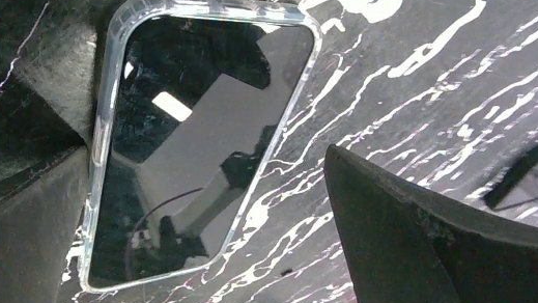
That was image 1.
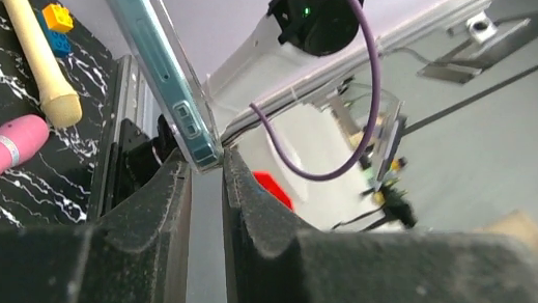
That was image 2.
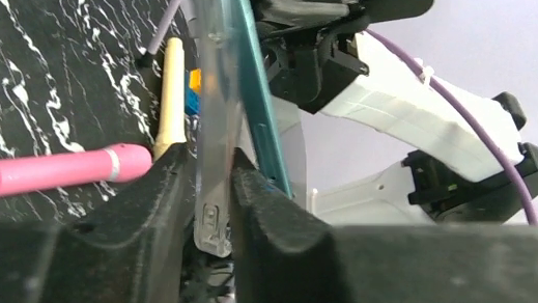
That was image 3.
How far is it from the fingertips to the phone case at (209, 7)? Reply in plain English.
The gap between the jaw tips and the phone case at (209, 7) is about 67 mm.
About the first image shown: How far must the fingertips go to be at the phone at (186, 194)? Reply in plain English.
The distance separating the phone at (186, 194) from the fingertips is 34 mm.
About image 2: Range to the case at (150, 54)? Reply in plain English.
The range from the camera to the case at (150, 54) is 124 mm.
